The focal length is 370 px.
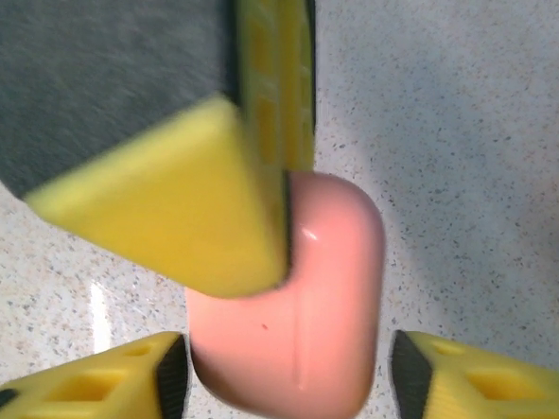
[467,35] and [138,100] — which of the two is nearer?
[138,100]

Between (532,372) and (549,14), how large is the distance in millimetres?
441

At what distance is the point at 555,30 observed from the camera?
0.36 meters

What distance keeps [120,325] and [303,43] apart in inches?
9.27

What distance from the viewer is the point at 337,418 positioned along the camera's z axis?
7.8cm

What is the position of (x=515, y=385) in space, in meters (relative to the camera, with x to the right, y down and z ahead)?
(0.044, 0.033, 0.067)

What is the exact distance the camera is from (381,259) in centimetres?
7.3

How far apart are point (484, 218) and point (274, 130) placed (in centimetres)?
27.0

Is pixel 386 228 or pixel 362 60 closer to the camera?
pixel 386 228

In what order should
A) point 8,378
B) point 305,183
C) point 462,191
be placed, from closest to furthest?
1. point 305,183
2. point 8,378
3. point 462,191

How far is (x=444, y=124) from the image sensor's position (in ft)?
1.04

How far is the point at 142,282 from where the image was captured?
0.27 metres

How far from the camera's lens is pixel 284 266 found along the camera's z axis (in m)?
0.07

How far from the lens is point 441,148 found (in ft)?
1.01

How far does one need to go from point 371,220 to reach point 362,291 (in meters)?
0.01

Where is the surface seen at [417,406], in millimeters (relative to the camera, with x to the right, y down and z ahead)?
(29, 42, 77)

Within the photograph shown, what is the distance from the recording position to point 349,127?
32.0 cm

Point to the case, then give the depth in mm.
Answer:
(303, 361), 74 mm
